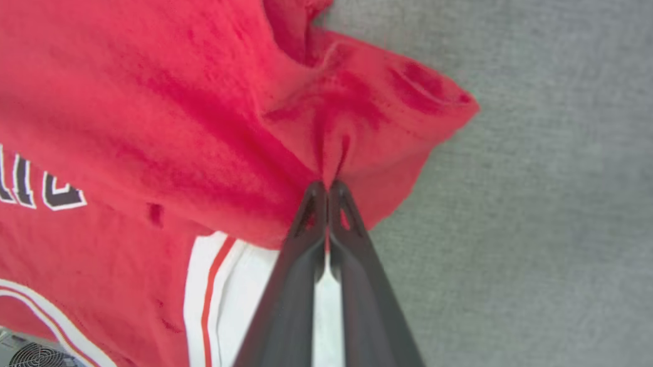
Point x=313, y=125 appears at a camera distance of 4 inches.
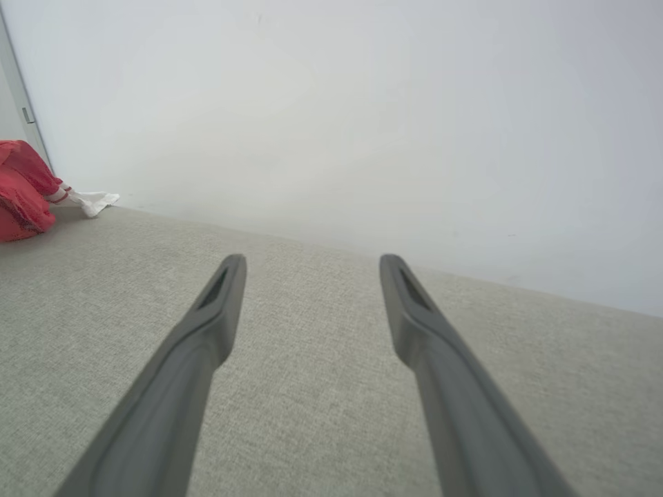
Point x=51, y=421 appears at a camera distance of 7 inches.
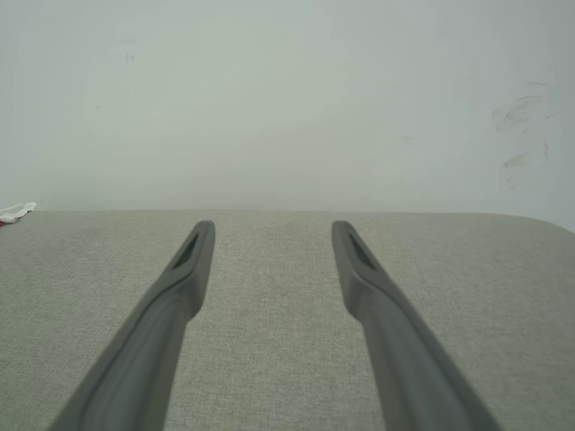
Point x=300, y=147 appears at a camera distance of 24 inches.
